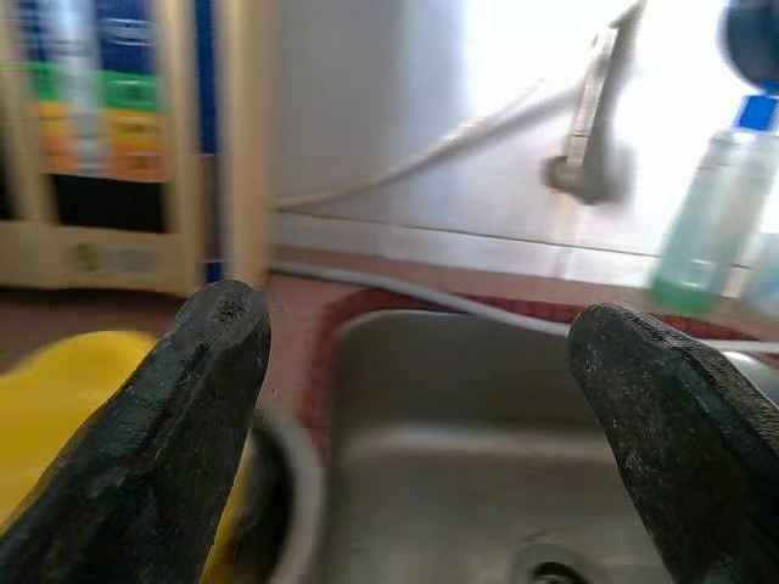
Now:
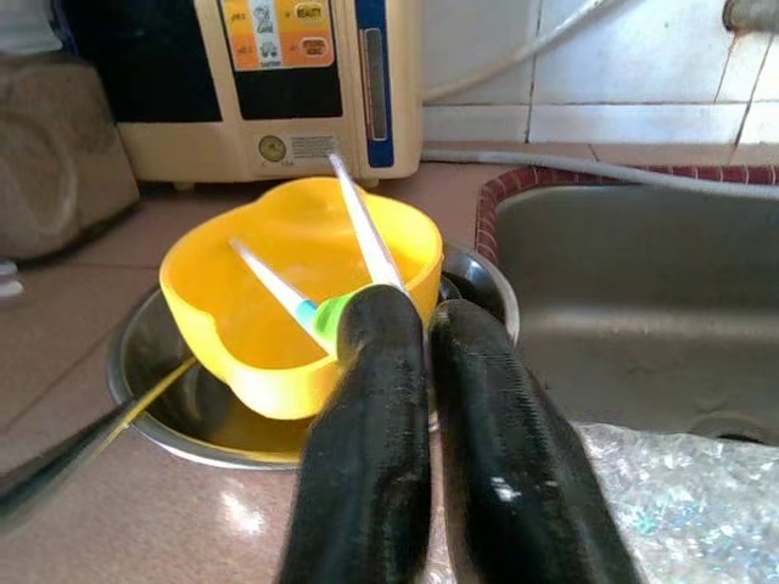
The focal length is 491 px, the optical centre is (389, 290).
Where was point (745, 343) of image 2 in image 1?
[566, 463]
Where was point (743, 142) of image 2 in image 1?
[564, 277]
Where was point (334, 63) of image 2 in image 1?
[164, 181]
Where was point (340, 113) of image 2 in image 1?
[169, 231]
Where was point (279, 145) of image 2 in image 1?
[94, 255]
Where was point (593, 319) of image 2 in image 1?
[432, 438]
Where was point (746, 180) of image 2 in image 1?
[564, 317]
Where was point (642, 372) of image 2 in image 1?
[475, 496]
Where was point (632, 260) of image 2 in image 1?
[469, 384]
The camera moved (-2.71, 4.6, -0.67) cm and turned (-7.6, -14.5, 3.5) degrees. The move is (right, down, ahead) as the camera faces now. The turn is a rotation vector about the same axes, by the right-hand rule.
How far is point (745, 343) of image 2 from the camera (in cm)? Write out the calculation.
Same point in image 1: (566, 463)
Lens distortion: small
Without the rotation = (566, 463) rotated by (7.6, 14.5, -3.5) degrees = (723, 395)
Disparity in y = 395 - 343 = 52 px
Pixels from centre = 395 - 290 = 105 px
Depth = (focal length · move down - pixels from centre · move ahead) / disparity = (491 · 4.6 - 105 · (-0.67)) / 52 = (2258.6 - (-70.35)) / 52 = 2328.95 / 52 = 44.8 cm
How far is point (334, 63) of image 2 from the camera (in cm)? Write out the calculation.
Same point in image 1: (164, 181)
Lens distortion: small
Without the rotation = (164, 181) rotated by (7.6, 14.5, -3.5) degrees = (289, 132)
Disparity in y = 132 - 63 = 69 px
Pixels from centre = 132 - 290 = -158 px
Depth = (focal length · move down - pixels from centre · move ahead) / disparity = (491 · 4.6 - (-158) · (-0.67)) / 69 = (2258.6 - 105.86) / 69 = 2152.74 / 69 = 31.2 cm
